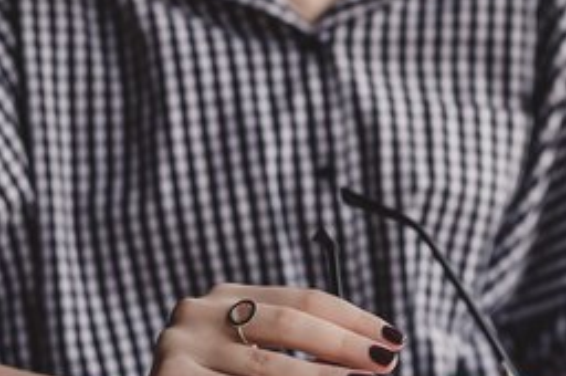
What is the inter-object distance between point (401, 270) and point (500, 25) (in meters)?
0.23

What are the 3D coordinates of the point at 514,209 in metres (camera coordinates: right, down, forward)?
(0.20, 0.02, 1.21)

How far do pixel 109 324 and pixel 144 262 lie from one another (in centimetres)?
6

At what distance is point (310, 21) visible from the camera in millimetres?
1193

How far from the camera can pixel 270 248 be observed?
3.78 ft

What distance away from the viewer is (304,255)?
1154 mm

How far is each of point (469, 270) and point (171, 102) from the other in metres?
0.28

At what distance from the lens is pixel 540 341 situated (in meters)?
1.17

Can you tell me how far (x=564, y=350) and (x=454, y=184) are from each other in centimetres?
16

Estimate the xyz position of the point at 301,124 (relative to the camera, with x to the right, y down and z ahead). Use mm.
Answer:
(15, -51, 1162)

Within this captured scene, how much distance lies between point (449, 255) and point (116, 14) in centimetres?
34

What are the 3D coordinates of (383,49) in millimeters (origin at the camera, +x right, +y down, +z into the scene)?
(83, -115, 1192)

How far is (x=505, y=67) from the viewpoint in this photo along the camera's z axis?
3.94 ft

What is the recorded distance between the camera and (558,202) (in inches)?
47.3

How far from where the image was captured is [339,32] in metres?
1.18

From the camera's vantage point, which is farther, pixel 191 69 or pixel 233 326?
pixel 191 69

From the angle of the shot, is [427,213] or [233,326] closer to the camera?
[233,326]

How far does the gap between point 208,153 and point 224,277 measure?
100mm

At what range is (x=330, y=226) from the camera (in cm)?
115

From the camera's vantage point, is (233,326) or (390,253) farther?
(390,253)

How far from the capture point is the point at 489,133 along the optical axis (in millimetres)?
1182
